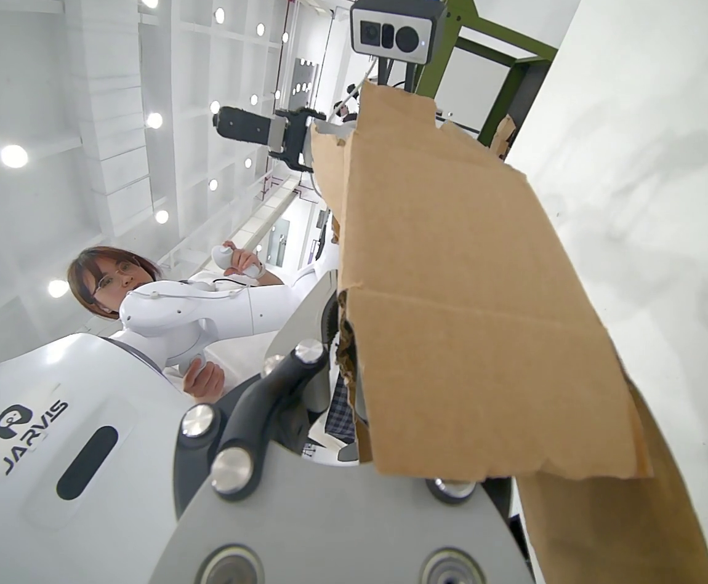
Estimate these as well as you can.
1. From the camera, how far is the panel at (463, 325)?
7cm
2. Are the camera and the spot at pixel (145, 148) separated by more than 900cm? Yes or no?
no
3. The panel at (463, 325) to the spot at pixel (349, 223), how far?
4cm
